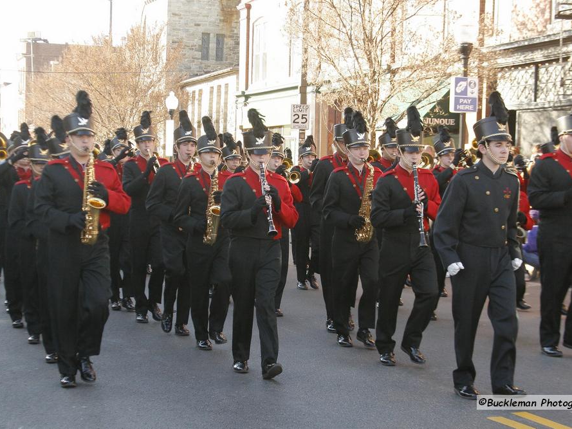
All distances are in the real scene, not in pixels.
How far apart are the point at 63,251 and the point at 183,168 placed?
3.25m

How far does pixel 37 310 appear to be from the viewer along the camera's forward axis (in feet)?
30.9

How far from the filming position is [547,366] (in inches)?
324

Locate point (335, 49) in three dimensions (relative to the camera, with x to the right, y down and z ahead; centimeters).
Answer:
(132, -442, 2231)

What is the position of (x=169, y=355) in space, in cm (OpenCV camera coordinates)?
(-121, 147, 870)

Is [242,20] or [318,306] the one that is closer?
[318,306]

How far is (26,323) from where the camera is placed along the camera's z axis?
10.3 m

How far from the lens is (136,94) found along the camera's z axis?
47.3 meters

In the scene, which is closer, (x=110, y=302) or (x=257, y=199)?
(x=257, y=199)

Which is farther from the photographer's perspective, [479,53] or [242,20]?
[242,20]

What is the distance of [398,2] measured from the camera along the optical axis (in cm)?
2095

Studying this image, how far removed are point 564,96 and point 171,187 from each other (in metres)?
13.1

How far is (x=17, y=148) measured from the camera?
10.8 m

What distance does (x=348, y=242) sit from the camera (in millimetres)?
9139

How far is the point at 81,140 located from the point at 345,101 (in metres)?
15.8

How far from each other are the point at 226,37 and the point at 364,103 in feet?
130

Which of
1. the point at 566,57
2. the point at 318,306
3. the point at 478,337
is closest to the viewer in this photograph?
the point at 478,337

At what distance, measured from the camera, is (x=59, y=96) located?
56.2 m

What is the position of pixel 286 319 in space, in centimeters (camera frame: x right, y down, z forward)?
(0, 138, 1095)

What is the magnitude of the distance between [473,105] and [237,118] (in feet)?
92.7

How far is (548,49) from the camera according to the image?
20675 millimetres

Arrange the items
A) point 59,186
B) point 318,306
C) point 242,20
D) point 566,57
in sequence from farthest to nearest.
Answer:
point 242,20, point 566,57, point 318,306, point 59,186

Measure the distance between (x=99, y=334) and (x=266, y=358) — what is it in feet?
4.94
